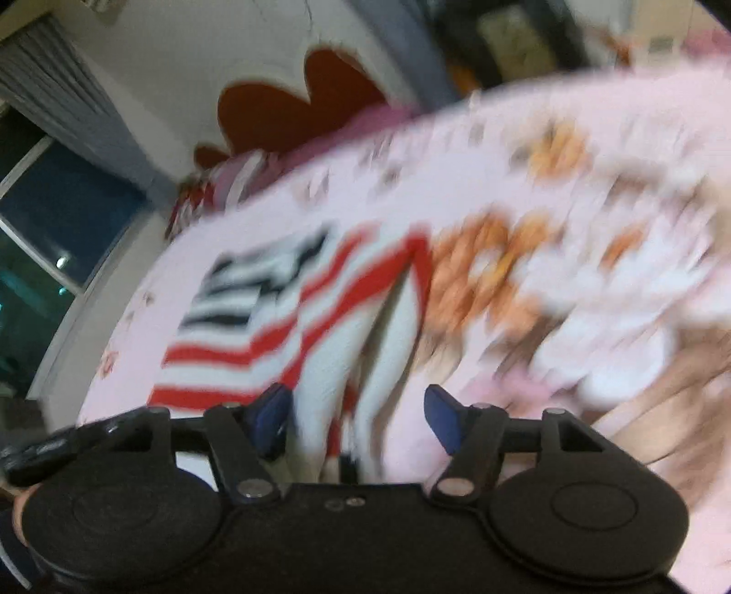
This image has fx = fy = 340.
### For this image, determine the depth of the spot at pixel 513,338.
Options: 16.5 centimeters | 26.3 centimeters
16.5 centimeters

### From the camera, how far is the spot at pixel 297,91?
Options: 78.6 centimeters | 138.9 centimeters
138.9 centimeters

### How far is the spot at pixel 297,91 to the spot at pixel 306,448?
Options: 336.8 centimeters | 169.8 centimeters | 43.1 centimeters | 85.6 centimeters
169.8 centimeters

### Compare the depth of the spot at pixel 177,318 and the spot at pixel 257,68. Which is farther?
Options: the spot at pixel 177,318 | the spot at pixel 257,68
the spot at pixel 257,68

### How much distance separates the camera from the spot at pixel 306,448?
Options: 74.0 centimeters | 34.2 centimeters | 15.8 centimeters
15.8 centimeters

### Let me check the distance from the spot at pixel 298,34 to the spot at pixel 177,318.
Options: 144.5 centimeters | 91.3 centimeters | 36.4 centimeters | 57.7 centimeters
144.5 centimeters

